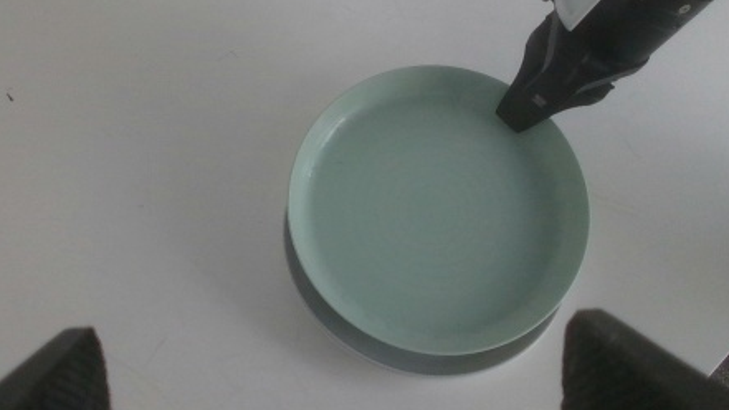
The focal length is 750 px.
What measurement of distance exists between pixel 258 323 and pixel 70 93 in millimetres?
235

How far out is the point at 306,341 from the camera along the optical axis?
47.2 centimetres

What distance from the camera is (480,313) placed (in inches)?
17.24

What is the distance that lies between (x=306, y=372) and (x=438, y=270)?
104 millimetres

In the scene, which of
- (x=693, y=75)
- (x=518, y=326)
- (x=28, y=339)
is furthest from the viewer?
(x=693, y=75)

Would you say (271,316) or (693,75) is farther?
(693,75)

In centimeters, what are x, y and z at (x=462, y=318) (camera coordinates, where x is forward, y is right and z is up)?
(43.5, 5.6, -6.5)

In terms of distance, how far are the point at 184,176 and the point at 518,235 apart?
0.768 ft

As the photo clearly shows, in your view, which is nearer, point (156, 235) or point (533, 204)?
point (533, 204)

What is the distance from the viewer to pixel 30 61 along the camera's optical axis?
0.565 meters

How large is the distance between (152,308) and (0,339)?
93mm

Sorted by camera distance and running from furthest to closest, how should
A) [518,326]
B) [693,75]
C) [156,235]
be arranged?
[693,75], [156,235], [518,326]

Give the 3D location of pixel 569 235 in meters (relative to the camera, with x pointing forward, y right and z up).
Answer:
(0.448, 0.120, -0.018)

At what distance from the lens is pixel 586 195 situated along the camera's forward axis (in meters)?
0.447

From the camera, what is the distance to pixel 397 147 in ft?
1.580

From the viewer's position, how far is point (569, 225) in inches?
17.76

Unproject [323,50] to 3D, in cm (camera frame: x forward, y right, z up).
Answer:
(59.9, -3.3, 12.5)

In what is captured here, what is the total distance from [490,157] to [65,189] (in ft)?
0.953

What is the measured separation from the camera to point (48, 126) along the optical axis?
537mm

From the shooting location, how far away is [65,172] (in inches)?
20.42

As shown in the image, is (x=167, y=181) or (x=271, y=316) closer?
(x=271, y=316)

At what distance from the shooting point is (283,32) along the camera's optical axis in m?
0.606

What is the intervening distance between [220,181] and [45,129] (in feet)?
0.446
